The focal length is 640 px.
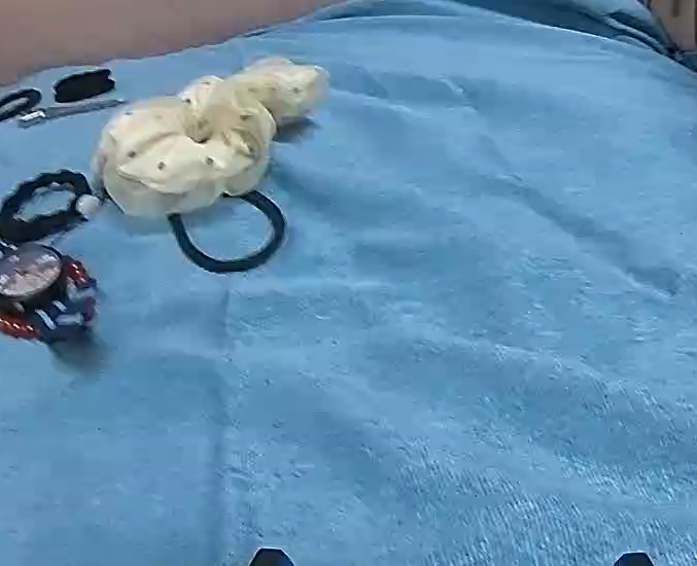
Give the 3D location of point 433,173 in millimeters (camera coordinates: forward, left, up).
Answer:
(302, -40, 54)

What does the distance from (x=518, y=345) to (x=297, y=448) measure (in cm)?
8.2

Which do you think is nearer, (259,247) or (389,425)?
(389,425)

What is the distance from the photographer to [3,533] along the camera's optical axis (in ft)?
0.545

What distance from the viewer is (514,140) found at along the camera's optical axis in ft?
1.066

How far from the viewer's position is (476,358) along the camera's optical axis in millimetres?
199

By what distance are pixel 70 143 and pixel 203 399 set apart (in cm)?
26.3

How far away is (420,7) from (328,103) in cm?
24.0

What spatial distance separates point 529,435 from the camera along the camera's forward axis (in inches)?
6.71

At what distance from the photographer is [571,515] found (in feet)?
0.484

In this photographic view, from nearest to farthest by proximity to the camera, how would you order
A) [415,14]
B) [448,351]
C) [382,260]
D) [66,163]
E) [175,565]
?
[175,565] → [448,351] → [382,260] → [66,163] → [415,14]

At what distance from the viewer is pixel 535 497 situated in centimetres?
15.4

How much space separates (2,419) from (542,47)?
1.414 ft

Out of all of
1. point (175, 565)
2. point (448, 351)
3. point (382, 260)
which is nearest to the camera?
point (175, 565)

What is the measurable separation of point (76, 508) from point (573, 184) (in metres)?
0.250

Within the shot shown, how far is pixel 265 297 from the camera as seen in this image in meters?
0.238

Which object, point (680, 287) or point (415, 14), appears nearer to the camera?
point (680, 287)

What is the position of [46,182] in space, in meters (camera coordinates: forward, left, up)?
(0.334, 0.174, 0.063)

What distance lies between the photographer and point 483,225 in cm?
26.4

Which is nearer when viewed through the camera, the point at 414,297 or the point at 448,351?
the point at 448,351

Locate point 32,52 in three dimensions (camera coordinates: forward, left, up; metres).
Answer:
(0.568, 0.330, 0.247)

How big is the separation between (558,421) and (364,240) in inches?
4.66

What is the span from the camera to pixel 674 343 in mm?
200
